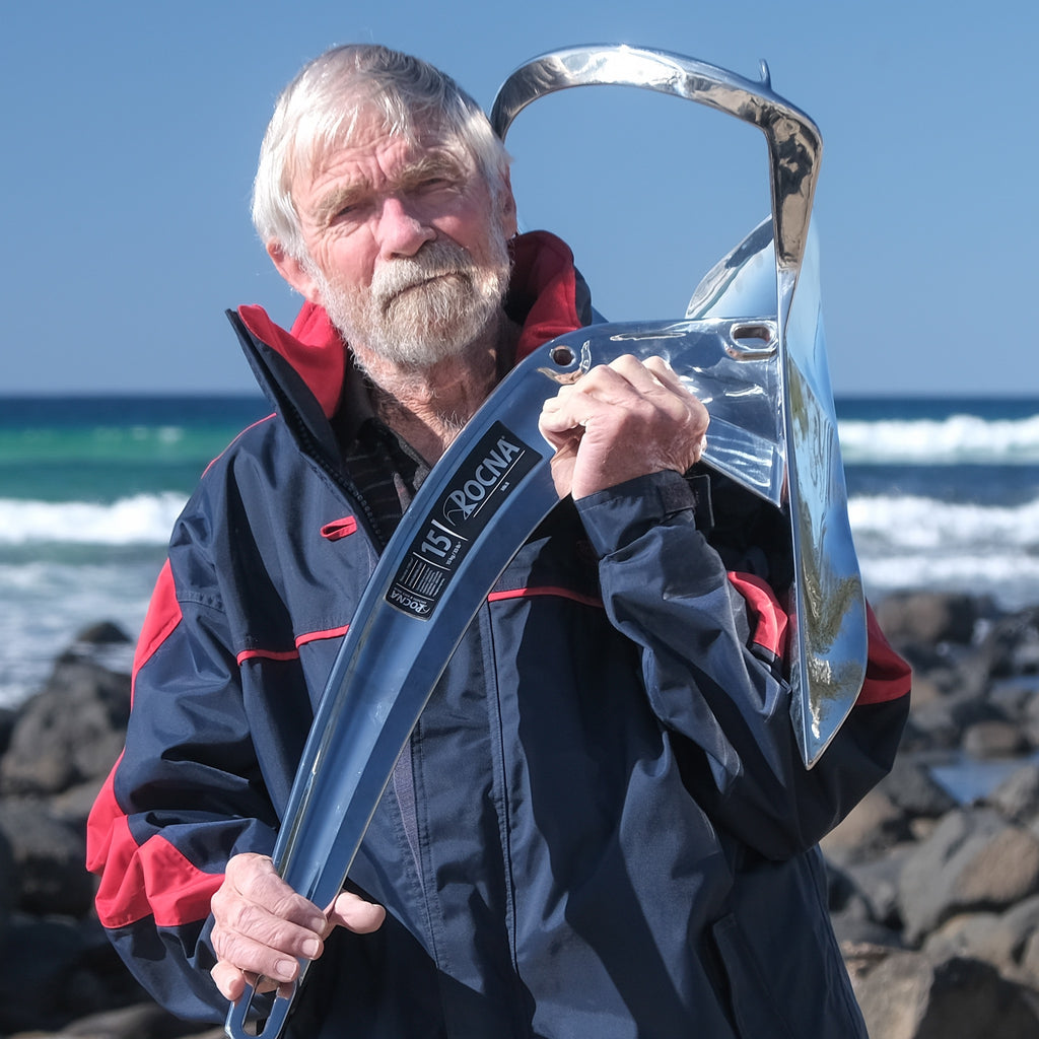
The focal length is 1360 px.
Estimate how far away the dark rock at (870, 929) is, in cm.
520.7
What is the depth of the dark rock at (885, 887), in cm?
557.8
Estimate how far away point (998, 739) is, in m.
8.031
